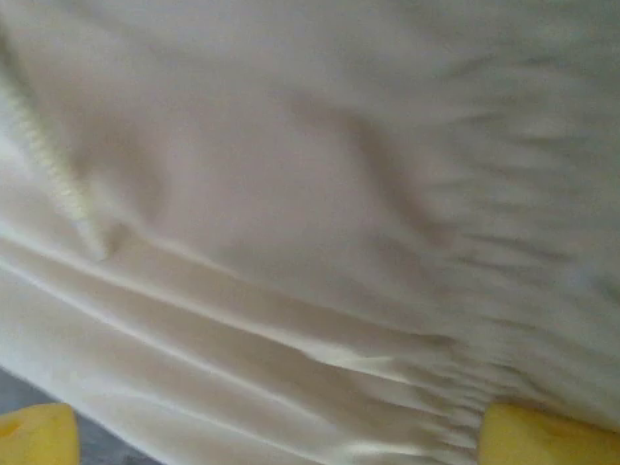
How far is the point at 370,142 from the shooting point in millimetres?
90

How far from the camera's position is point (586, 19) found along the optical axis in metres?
0.071

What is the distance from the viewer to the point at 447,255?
0.299 ft

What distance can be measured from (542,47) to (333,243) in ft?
0.154

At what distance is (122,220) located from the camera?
0.417 ft

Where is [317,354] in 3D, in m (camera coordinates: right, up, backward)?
(0.001, -0.026, -0.113)

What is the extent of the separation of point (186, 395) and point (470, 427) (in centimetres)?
7.6

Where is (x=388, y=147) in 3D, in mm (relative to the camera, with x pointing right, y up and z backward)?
(13, 14, -90)

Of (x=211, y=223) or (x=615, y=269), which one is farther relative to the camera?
(x=211, y=223)

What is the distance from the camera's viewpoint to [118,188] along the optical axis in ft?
0.403

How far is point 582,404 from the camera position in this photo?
0.088m

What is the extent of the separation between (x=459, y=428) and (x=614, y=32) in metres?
0.073

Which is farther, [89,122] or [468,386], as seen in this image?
[89,122]

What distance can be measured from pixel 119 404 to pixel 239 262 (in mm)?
80

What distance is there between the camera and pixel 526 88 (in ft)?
0.253

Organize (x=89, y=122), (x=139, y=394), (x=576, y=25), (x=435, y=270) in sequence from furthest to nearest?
(x=139, y=394)
(x=89, y=122)
(x=435, y=270)
(x=576, y=25)

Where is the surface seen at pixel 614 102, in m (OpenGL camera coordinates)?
(0.042, 0.018, -0.073)

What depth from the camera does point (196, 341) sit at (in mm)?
130

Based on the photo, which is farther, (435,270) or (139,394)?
(139,394)

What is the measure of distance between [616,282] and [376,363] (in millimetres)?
46

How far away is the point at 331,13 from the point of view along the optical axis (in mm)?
84

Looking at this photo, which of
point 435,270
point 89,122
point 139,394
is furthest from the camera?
point 139,394
